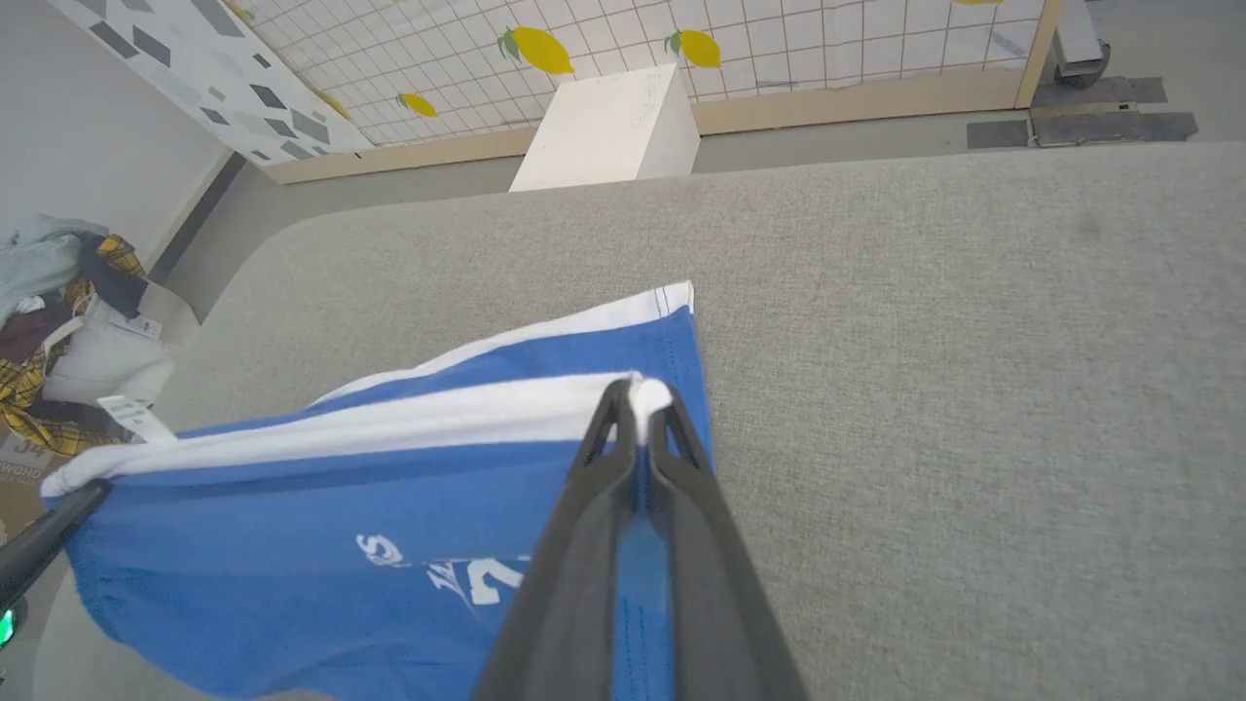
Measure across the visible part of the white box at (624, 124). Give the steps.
Actual span ≈ 25.0 cm
Endpoints: (537, 133), (692, 118)
Span in pixels = sqrt((692 - 537)^2 + (133 - 118)^2) = 156 px
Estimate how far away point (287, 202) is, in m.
1.391
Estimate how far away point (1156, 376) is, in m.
0.161
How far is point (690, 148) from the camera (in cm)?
79.8
